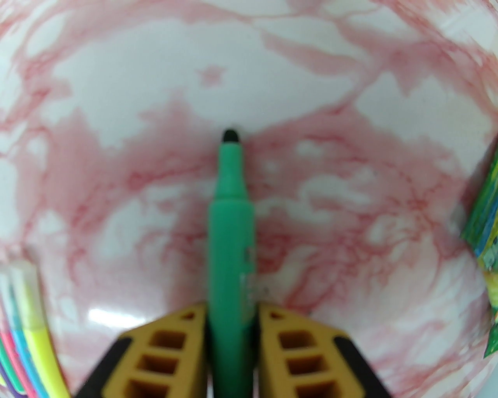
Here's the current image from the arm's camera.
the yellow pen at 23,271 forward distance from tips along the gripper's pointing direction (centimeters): 0.6
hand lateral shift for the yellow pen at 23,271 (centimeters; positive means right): -11.2
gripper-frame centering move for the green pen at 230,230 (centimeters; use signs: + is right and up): -0.3, 3.8
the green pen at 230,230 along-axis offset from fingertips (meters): 0.005
